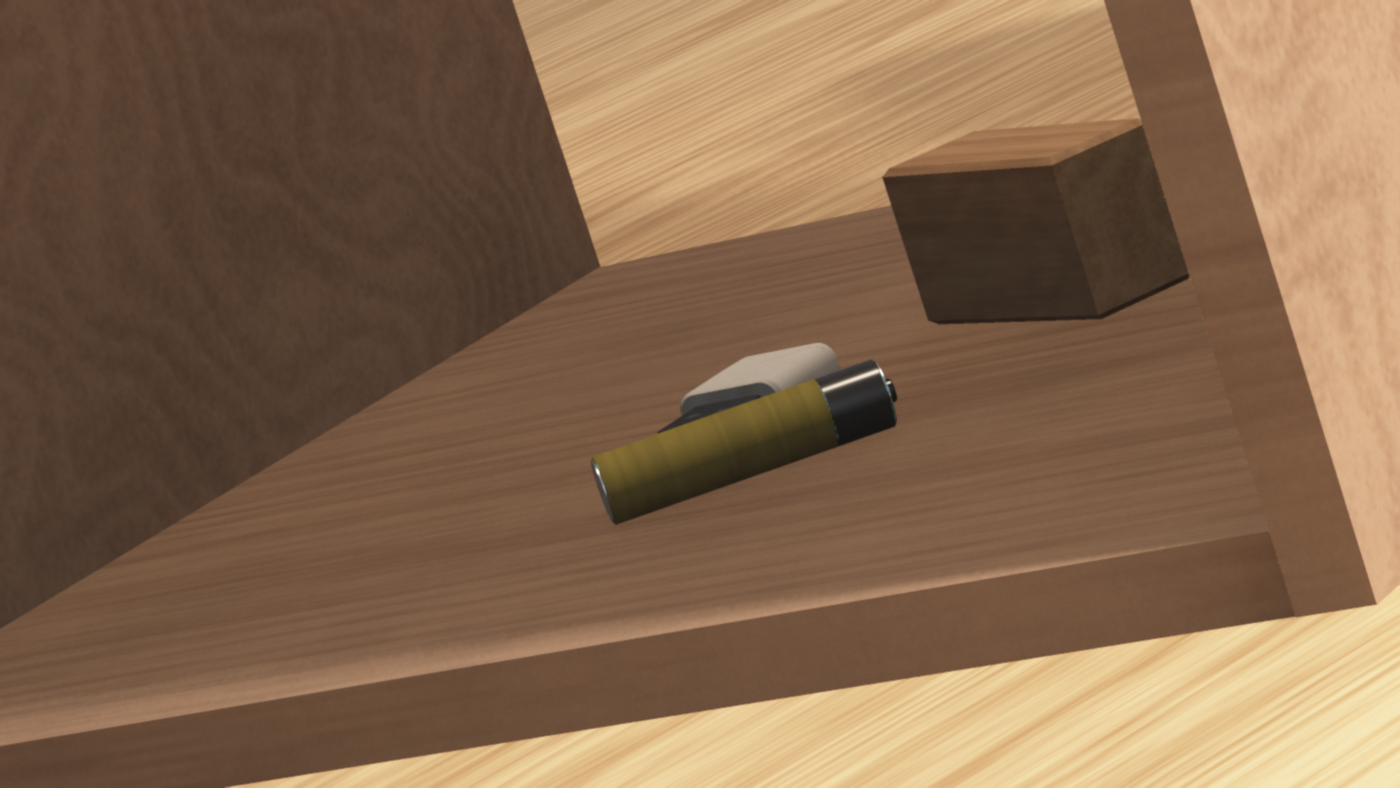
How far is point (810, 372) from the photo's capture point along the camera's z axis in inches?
35.71

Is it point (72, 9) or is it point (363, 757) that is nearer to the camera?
point (363, 757)

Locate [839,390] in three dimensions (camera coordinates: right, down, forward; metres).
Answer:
(0.020, -0.001, 0.874)

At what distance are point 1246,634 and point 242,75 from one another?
321 millimetres

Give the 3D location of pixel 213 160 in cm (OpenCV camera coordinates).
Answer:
(-8.2, -3.9, 101.2)

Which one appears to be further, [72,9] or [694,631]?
[72,9]

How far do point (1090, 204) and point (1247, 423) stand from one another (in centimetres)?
16.6

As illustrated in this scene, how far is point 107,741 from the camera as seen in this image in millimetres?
853

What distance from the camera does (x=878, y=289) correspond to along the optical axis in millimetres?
990

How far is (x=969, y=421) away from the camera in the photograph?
0.867 metres

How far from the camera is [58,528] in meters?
0.963

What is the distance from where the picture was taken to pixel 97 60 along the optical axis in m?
0.991

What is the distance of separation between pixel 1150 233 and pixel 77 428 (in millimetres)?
181

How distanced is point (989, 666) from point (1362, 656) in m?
0.067

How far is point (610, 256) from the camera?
3.874 ft

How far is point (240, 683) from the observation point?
0.852 m

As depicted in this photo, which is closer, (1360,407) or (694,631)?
(1360,407)
